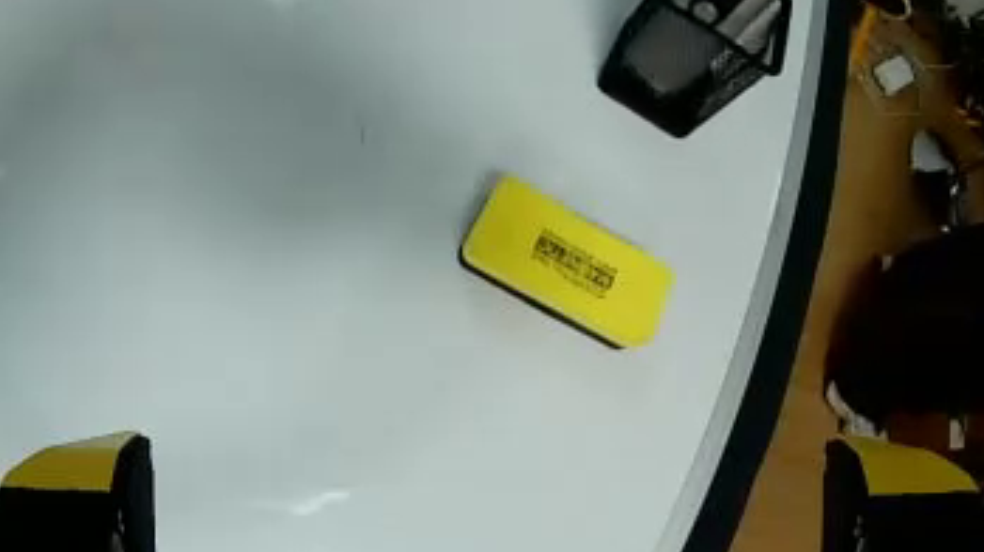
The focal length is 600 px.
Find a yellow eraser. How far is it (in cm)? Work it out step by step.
Position in the image: (525, 240)
Endpoints: (480, 217), (658, 314)
Apparent size = sqrt((658 - 480)^2 + (314 - 217)^2) = 203 px
Physical size: about 10.8 cm
Depth = focal length * physical size / apparent size = 600 * 10.8 / 203 = 31.9 cm
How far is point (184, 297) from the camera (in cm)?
27.1
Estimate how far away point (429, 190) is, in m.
0.323
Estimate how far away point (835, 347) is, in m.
1.279
